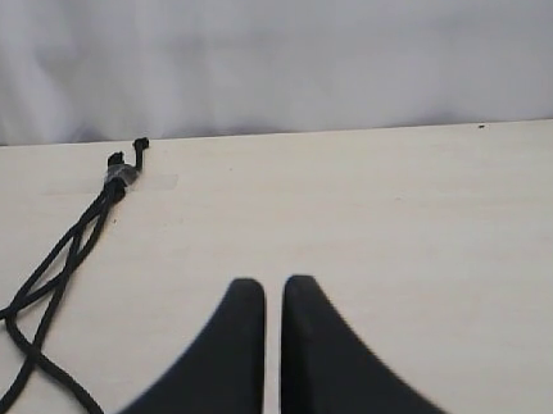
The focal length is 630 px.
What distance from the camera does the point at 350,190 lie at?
611 millimetres

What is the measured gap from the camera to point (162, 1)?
66.3cm

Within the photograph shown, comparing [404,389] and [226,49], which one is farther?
[226,49]

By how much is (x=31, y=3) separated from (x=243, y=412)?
2.281 ft

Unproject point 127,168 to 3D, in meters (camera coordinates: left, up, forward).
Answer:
(0.158, 0.041, 0.663)

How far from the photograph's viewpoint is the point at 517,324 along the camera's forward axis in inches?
16.94

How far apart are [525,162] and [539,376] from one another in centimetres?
29.8

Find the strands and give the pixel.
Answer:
[55, 265]

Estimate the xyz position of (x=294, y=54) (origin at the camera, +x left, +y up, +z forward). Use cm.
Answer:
(-2.0, 16.8, 69.1)

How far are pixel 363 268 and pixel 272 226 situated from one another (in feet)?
0.33

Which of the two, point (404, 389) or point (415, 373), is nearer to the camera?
point (404, 389)

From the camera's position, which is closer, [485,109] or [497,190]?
[497,190]

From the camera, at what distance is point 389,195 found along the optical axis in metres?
0.59

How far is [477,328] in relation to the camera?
1.407 feet

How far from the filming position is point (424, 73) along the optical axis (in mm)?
698

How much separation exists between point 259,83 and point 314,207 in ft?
0.65

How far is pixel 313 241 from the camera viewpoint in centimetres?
53.4

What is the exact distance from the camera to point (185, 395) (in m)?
0.07
